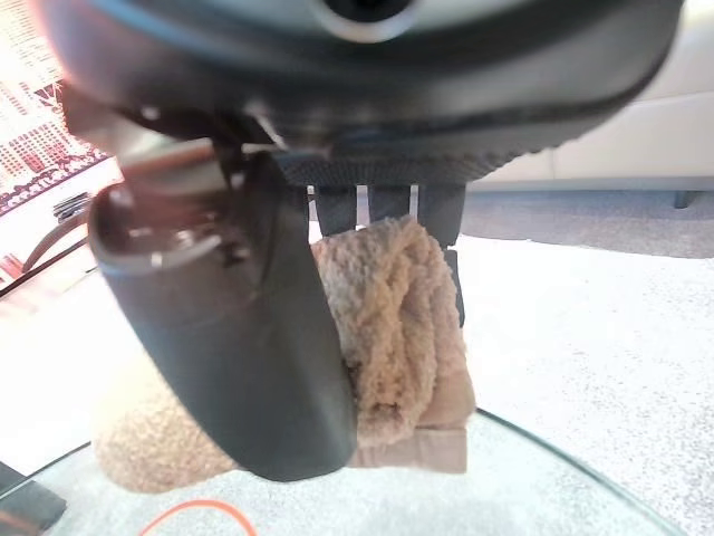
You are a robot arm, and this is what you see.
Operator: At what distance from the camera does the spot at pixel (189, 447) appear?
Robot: Maybe 0.107 m.
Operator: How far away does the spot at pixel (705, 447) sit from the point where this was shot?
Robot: Approximately 0.350 m.
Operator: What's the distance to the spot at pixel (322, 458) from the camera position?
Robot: 0.073 m or so.
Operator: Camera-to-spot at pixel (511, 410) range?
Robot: It's about 0.475 m away.
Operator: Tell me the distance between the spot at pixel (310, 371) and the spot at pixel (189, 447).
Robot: 0.073 m
